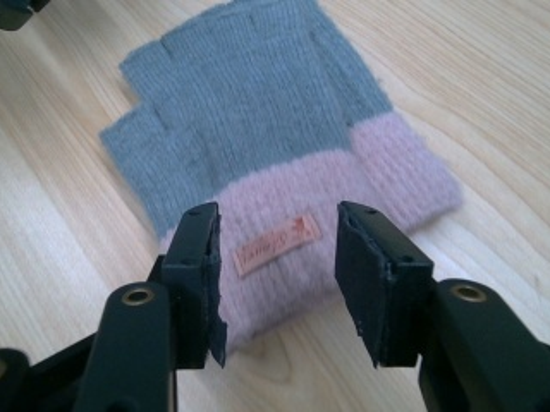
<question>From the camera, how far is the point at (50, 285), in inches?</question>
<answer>approximately 6.1 inches</answer>
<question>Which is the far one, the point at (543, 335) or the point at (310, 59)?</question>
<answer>the point at (310, 59)</answer>
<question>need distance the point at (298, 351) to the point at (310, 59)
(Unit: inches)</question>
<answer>approximately 5.3 inches</answer>
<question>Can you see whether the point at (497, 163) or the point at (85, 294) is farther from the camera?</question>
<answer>the point at (497, 163)</answer>
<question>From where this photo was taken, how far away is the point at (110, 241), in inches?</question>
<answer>approximately 6.4 inches</answer>
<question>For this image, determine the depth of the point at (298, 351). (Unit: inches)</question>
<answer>approximately 5.8 inches</answer>
